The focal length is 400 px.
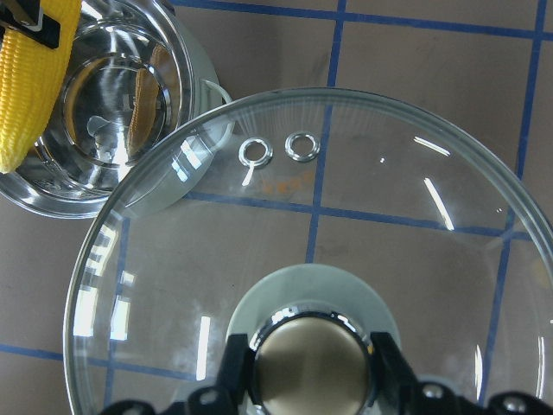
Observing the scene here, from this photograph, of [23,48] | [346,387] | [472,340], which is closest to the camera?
[346,387]

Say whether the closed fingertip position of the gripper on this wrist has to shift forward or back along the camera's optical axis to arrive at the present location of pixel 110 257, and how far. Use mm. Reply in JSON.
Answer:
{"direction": "forward", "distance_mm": 55}

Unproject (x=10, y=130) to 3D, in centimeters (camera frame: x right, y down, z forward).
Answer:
(-21.8, -5.9, 31.9)

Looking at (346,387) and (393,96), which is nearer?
(346,387)

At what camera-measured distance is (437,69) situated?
1.576 feet

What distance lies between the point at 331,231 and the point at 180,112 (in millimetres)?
223

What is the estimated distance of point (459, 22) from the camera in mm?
476

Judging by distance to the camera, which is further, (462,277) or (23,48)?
(462,277)

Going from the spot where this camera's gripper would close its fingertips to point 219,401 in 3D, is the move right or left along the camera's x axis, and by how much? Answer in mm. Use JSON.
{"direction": "left", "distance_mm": 28}

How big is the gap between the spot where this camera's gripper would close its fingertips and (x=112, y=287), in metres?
0.12

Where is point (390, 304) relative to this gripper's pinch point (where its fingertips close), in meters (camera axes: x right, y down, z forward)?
(0.121, 0.061, 0.326)

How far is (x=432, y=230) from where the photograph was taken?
0.47 metres

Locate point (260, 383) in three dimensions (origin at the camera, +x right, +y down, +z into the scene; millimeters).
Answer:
(-7, 60, 134)

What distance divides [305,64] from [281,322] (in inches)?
16.28

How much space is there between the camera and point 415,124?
0.658 feet

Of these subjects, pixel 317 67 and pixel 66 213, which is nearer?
pixel 66 213

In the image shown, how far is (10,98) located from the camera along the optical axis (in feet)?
1.02

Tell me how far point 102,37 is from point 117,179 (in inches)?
6.34

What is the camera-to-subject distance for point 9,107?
314 millimetres

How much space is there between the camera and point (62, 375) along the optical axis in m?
0.53

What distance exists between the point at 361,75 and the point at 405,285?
26.1 centimetres

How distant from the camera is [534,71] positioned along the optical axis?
473mm

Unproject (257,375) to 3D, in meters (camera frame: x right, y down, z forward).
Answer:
(-0.008, 0.058, 0.135)

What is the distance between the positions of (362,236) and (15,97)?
0.37 m

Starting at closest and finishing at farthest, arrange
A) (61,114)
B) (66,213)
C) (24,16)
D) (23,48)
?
(24,16), (23,48), (66,213), (61,114)

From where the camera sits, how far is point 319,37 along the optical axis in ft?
1.60

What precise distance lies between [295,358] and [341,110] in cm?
12.6
